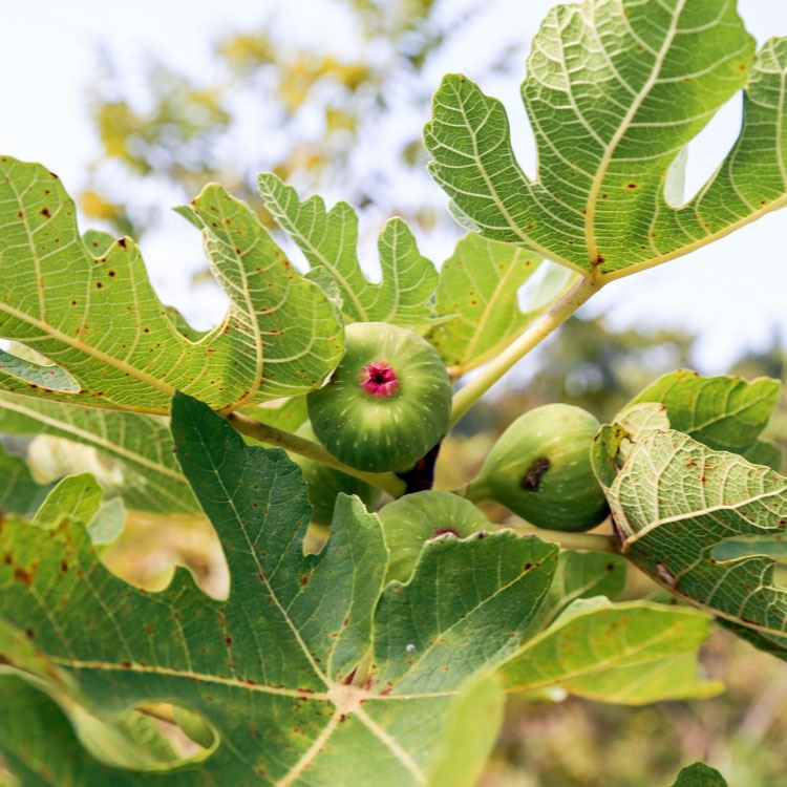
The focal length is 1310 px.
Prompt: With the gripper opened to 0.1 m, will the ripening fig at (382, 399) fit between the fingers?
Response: yes

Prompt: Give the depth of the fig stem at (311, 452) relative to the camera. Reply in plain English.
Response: Somewhere near 0.399 m.

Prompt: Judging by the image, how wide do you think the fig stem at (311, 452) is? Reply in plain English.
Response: Around 0.004 m, I'd say.

